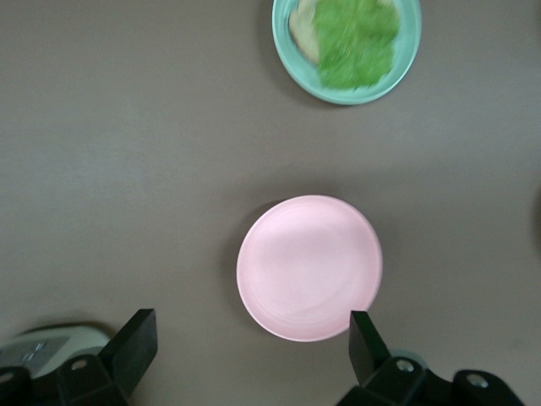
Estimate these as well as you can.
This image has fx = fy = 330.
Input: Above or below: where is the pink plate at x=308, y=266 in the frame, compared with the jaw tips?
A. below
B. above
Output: B. above
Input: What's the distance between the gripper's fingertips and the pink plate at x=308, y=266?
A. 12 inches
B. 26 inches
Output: A. 12 inches
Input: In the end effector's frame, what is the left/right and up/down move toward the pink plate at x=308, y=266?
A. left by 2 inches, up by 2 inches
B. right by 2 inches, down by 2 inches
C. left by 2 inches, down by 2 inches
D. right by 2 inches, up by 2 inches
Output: B. right by 2 inches, down by 2 inches
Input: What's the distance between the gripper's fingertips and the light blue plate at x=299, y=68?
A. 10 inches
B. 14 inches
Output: B. 14 inches
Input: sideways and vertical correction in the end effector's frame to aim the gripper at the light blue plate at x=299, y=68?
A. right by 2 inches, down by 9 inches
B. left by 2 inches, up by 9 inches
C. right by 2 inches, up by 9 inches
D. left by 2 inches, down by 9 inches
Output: C. right by 2 inches, up by 9 inches
